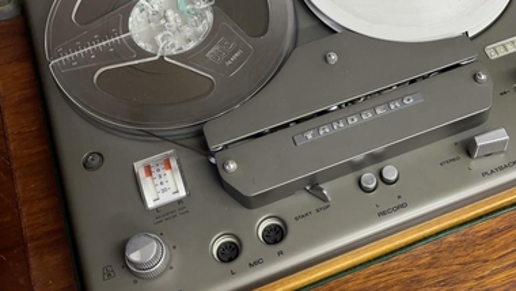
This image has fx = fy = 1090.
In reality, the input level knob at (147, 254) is 3.0 centimeters wide.
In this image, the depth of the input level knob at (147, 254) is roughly 70.5 centimeters.
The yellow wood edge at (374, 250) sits 75.7 centimeters from the camera.
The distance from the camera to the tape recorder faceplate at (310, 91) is 75.7 centimeters.
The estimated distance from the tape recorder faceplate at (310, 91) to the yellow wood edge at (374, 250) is 11.8 centimeters.
